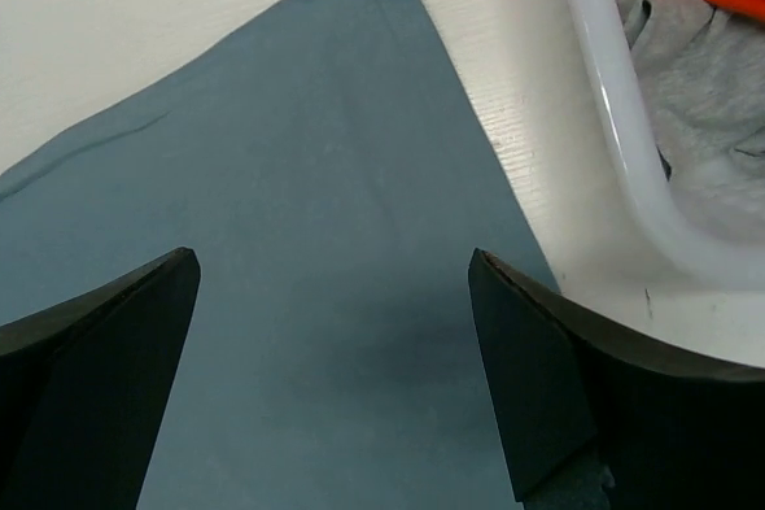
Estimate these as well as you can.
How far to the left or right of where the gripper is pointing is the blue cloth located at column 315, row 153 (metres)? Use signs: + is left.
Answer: 0.017
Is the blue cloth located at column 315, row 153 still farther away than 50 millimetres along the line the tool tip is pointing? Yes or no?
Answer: Yes
